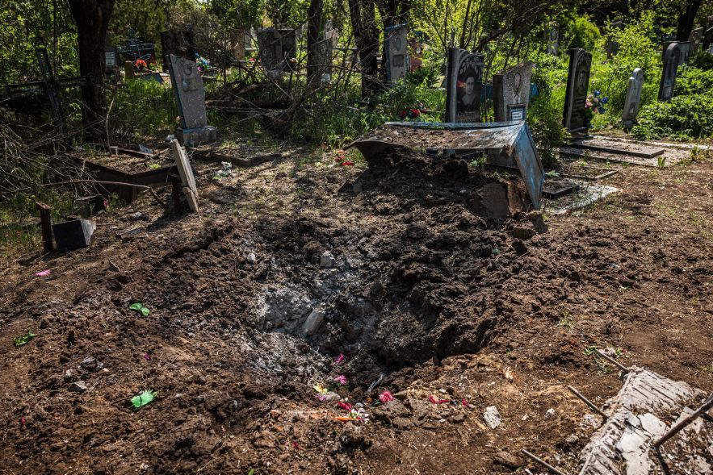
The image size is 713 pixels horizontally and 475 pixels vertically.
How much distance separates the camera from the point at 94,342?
376cm

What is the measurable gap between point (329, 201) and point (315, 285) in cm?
180

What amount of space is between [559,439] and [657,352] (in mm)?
1145

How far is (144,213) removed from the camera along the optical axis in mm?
6297

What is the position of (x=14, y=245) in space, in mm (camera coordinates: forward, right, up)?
(5653, -3784, -93)

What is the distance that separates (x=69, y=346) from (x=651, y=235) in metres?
5.27

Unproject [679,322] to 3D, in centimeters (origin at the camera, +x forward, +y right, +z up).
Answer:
(346, 233, -61)

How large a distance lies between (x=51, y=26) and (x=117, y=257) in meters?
8.11

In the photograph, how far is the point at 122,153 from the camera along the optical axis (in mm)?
8815

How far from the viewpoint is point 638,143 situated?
30.3 ft

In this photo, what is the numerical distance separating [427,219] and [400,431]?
2.68 m

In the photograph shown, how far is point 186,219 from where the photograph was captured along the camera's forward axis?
5928 millimetres

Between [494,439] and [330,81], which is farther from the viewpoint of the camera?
[330,81]

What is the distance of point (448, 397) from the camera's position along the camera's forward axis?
3.00 m

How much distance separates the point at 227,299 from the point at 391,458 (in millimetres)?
2319

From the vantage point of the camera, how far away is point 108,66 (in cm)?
1640

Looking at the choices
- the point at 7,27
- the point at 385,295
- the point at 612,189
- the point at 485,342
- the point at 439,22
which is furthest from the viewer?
the point at 439,22

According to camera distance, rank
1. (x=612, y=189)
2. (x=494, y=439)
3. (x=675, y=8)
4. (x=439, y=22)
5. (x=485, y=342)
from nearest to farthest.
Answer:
(x=494, y=439)
(x=485, y=342)
(x=612, y=189)
(x=439, y=22)
(x=675, y=8)

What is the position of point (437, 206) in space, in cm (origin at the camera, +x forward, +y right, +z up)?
(534, 88, 34)

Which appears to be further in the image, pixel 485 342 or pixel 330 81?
pixel 330 81

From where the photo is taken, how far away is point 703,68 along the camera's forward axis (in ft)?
53.2

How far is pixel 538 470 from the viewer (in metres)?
2.35
